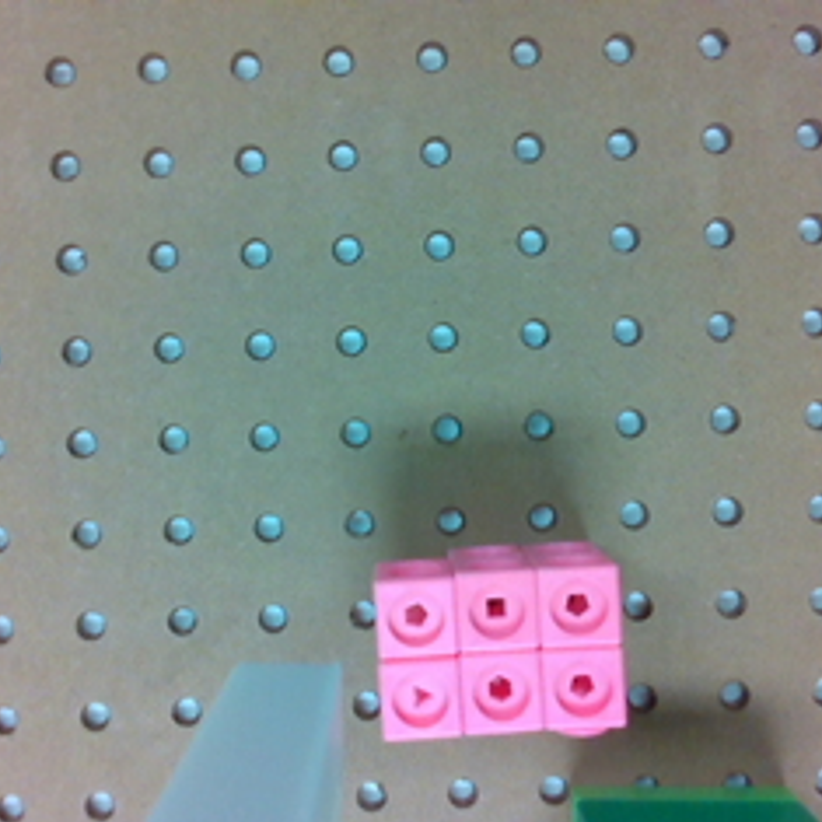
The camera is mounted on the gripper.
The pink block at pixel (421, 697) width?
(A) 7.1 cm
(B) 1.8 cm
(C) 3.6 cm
B

